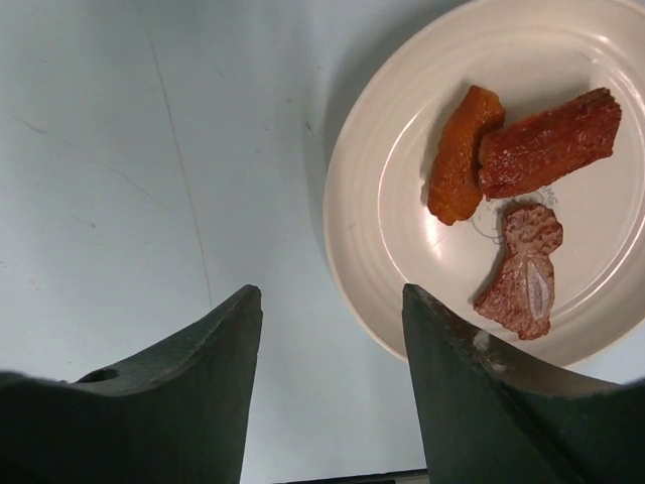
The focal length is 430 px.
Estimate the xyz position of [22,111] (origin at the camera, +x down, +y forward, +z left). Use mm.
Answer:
(-63, 211, 145)

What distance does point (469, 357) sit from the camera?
0.272 feet

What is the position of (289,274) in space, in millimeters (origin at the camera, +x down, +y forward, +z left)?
(18, 244, 18)

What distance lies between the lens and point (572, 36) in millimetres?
200

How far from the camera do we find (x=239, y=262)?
241mm

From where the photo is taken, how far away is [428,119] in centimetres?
21.4

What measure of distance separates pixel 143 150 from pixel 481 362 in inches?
7.70

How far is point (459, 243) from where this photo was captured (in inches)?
9.37

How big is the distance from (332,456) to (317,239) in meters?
0.155

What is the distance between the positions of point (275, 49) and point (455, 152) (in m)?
0.098

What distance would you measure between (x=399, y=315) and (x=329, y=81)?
0.130 meters

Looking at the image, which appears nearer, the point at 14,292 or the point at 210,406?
the point at 210,406

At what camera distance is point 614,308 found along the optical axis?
0.800 feet

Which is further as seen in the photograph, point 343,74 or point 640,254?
point 640,254

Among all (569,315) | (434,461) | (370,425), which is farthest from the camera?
(370,425)

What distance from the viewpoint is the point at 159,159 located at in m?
0.221

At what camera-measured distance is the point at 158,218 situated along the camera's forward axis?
0.758ft

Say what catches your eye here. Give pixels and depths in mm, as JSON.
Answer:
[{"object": "plate", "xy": [628, 202], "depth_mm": 233}, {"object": "red-brown stick", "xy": [551, 141], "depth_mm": 194}]
